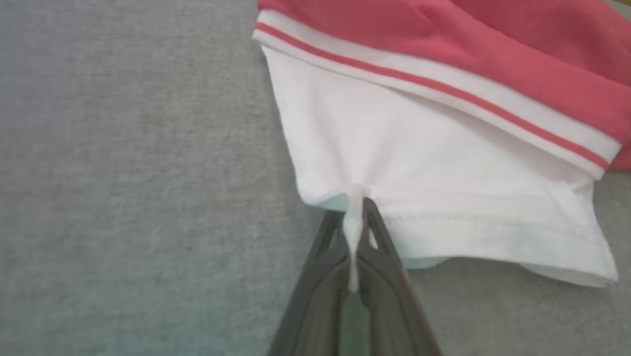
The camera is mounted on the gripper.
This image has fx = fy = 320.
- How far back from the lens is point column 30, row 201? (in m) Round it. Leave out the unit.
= 0.10
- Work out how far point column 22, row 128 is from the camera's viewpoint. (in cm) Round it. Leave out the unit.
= 11
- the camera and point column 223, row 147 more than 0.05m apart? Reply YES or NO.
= YES.
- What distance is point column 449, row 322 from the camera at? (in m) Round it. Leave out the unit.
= 0.10
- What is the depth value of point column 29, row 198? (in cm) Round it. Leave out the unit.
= 10
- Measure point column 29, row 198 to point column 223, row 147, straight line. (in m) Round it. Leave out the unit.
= 0.05
